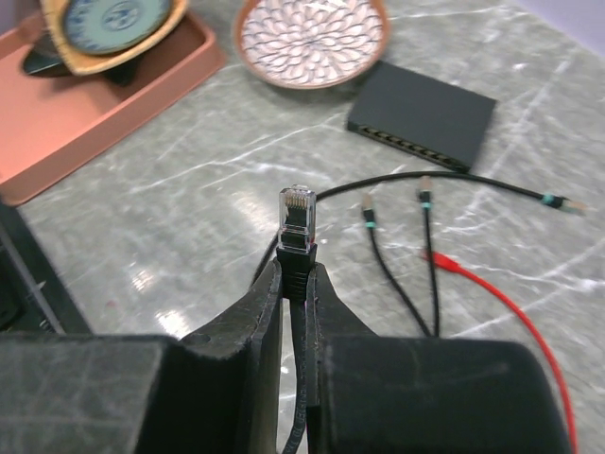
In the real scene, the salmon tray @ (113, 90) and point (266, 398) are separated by 53.7 centimetres, point to point.
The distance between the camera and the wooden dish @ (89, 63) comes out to 43.2 centimetres.
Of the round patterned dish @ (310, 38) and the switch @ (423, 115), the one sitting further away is the round patterned dish.
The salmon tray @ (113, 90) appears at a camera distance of 49.3 centimetres.
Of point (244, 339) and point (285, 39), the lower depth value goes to point (244, 339).
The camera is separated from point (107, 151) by 47.9 centimetres.
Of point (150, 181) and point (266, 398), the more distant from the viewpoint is point (150, 181).
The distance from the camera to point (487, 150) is 45.1 centimetres.
